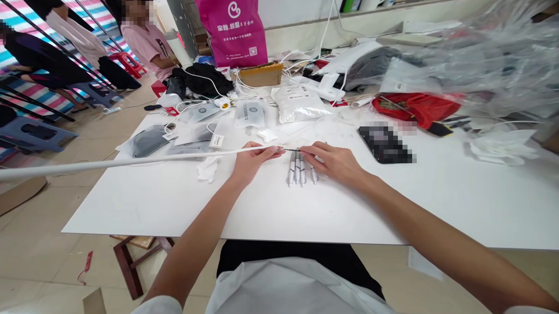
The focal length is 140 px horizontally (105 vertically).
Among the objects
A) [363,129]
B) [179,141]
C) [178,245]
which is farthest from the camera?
[363,129]

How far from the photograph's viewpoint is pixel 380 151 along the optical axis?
1.534 feet

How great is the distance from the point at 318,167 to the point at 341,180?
61 mm

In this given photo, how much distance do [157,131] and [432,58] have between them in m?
1.036

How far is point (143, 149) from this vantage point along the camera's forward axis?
0.408 meters

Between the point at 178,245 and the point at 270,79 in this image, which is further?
the point at 270,79

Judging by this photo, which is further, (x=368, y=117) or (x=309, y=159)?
(x=368, y=117)

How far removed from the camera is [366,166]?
45.7cm

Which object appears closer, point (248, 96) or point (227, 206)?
point (227, 206)

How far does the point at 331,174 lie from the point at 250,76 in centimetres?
62.4

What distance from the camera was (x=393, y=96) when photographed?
558mm

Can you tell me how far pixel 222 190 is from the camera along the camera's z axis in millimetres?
299

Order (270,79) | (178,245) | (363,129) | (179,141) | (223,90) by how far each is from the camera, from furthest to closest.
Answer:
(270,79) > (223,90) > (363,129) > (179,141) > (178,245)

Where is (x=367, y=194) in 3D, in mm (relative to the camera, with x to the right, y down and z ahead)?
(176, 104, 342)

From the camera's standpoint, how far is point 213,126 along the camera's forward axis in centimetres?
45.3

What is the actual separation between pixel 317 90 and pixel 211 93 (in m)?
0.441

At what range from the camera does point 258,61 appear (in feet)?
2.496

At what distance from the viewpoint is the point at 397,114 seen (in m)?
0.540

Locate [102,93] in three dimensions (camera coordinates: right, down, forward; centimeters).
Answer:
(-267.5, -128.0, 171.0)

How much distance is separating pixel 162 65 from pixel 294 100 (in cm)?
131.2

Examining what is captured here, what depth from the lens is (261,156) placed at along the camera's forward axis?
33.3 centimetres

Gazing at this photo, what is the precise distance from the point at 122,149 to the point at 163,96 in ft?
1.025

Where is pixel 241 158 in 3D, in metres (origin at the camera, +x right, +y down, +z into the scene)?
(-0.090, 0.004, 0.326)
